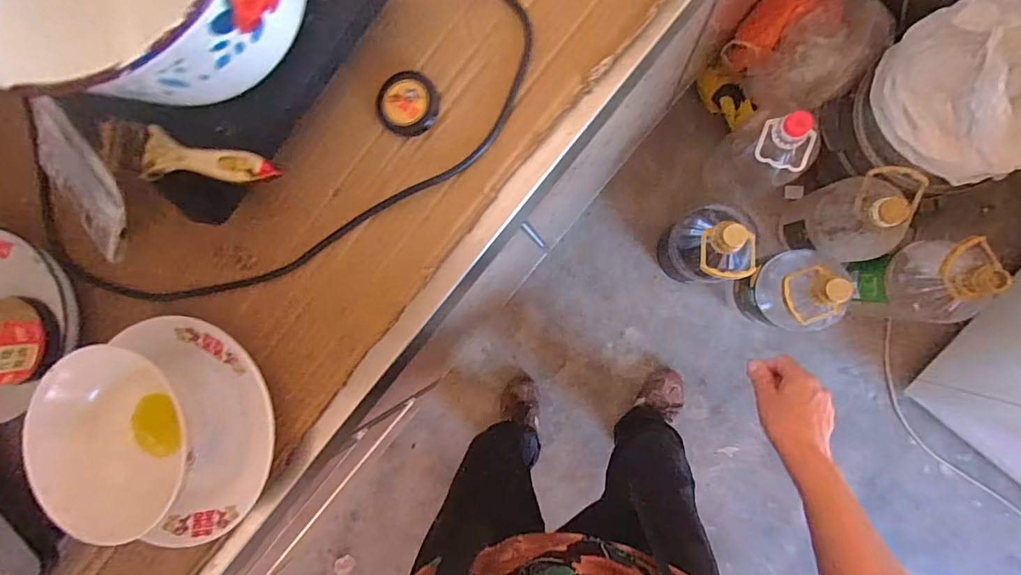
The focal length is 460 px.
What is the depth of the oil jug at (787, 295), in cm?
90.6
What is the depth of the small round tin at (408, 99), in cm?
40.1
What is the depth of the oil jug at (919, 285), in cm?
88.9
